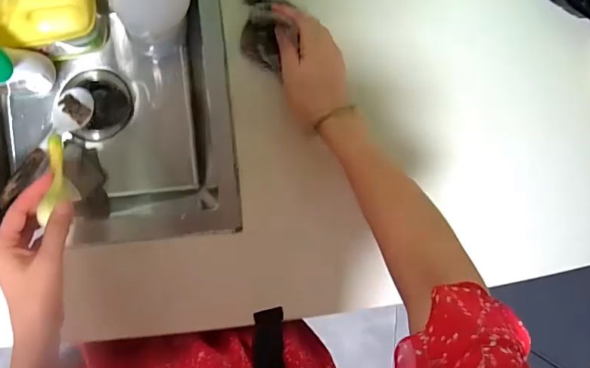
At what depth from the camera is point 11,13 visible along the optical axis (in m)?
0.449

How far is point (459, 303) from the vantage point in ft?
0.997

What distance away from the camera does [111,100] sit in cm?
64.2

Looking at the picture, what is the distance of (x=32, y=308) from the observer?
0.999ft

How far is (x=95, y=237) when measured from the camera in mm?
651

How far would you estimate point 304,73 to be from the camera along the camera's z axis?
1.484 ft

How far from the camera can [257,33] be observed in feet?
1.614

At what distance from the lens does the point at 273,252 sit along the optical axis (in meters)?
0.540

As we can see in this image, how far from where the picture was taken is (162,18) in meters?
0.498
